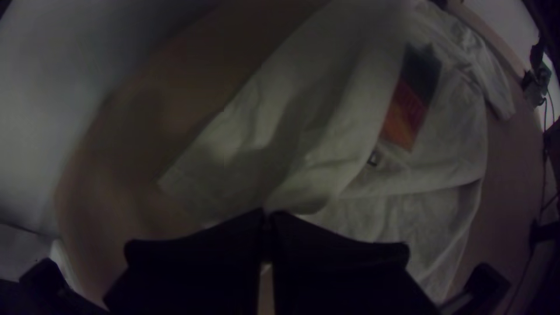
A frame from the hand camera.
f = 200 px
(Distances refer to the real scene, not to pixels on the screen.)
Going straight from the point at x=205, y=39 to the point at x=159, y=80 covers 3.9 in.
From where the picture was taken, the point at x=205, y=39 is about 10.8 in away.
The point at x=157, y=207 sits 7.6 in from the camera.
